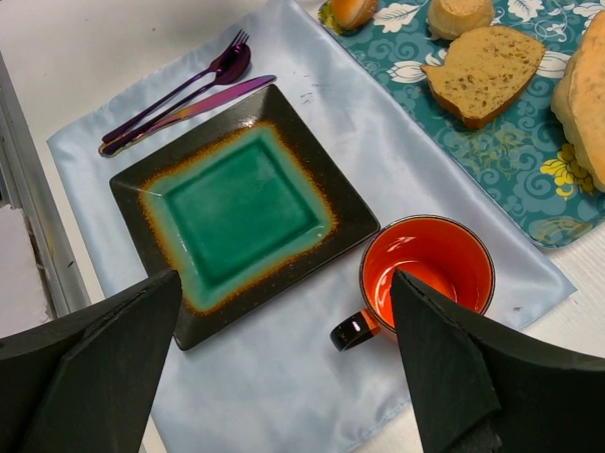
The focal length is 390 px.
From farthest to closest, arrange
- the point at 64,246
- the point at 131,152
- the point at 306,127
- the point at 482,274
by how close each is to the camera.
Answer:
the point at 131,152 > the point at 64,246 > the point at 306,127 > the point at 482,274

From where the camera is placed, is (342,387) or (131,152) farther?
(131,152)

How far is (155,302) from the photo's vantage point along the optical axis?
4.76 inches

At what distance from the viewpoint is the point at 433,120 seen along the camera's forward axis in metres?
0.400

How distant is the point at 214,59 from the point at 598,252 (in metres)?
0.454

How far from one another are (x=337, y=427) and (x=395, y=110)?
0.985 feet

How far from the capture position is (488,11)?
1.313 feet

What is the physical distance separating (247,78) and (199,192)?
6.20 inches

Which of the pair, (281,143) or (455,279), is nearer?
(455,279)

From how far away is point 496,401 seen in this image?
0.071m

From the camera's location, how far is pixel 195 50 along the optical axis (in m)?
0.494

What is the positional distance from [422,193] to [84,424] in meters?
0.338

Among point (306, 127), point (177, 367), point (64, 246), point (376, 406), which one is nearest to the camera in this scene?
point (376, 406)

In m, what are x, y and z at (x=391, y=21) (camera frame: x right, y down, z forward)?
(0.103, -0.239, 0.460)

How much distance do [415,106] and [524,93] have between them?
0.106 m

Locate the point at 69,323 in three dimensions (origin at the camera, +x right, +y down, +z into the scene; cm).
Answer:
(-5.4, 2.3, 8.9)

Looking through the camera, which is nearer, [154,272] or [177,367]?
[177,367]

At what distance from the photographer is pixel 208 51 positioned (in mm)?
492

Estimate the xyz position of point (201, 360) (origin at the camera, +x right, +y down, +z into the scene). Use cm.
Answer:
(-9.0, 12.0, 34.6)

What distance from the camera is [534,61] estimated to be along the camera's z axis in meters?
0.375

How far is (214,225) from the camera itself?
1.282ft

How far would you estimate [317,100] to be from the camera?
43.6 cm

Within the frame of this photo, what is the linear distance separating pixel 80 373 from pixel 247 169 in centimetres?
34.2
